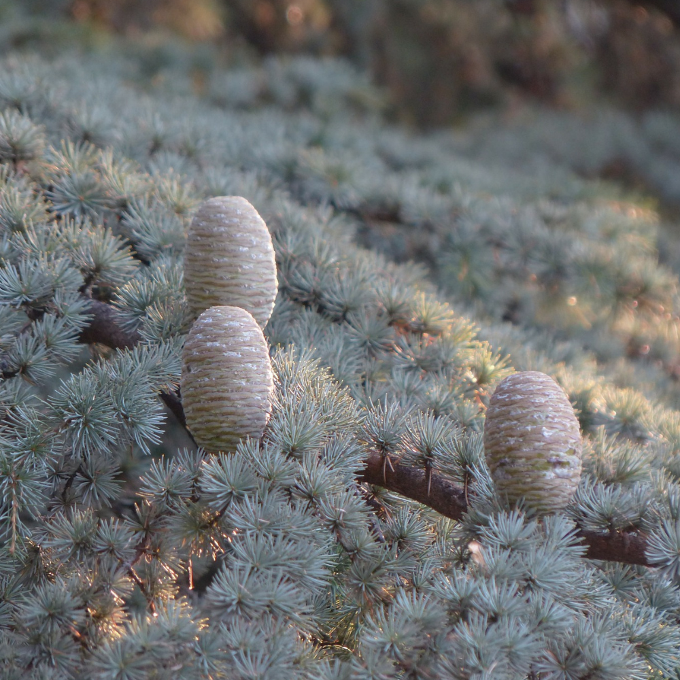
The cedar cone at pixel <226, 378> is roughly 1.9 inches across.
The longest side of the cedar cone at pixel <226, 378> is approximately 3.0 inches.
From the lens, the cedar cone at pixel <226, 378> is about 21.3 inches away.
